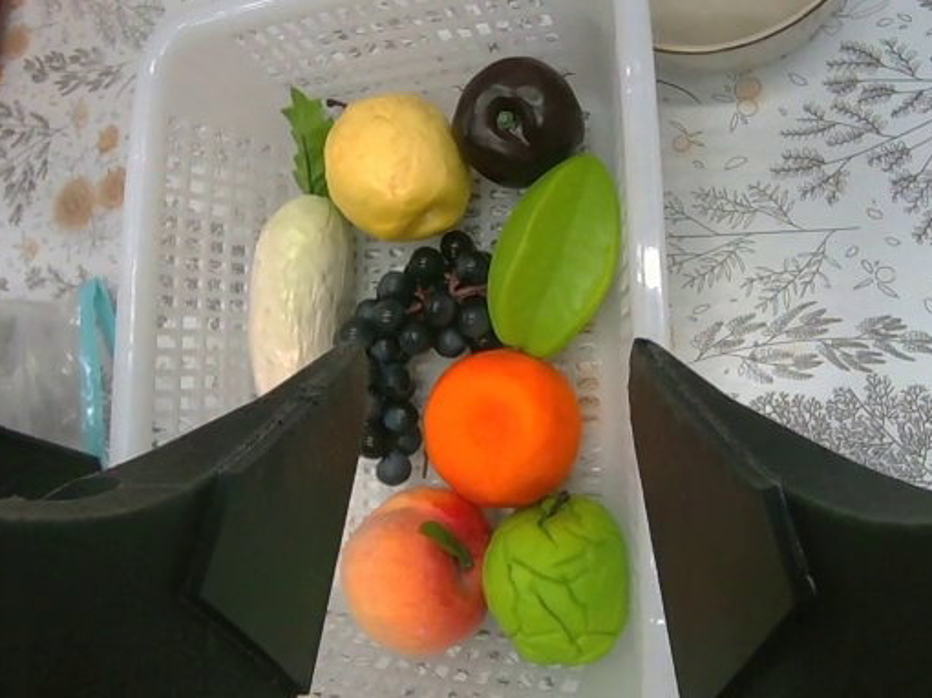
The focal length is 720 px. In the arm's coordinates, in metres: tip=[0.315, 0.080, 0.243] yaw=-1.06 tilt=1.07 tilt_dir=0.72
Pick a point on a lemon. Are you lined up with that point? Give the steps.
Lemon: at (399, 176)
Where the gripper would land if it went straight down: (664, 375)
Gap right in the image ≈ -0.109 m
Gap up in the image ≈ 0.093 m
Image right, in the arm's axes = (cos(yaw), sin(yaw)) = (cos(-1.06), sin(-1.06)) = (0.489, -0.872)
Image up, in the arm's axes = (-sin(yaw), cos(yaw)) = (0.872, 0.489)
Move = gap right * image right + gap up * image up = -0.109 * (0.489, -0.872) + 0.093 * (0.872, 0.489) = (0.028, 0.141) m
Target = tip + move = (0.315, 0.080) + (0.028, 0.141) = (0.343, 0.221) m
Length of the move = sqrt(0.028^2 + 0.141^2) = 0.144 m
Lined up (within 0.02 m)? 0.144 >= 0.02, so no
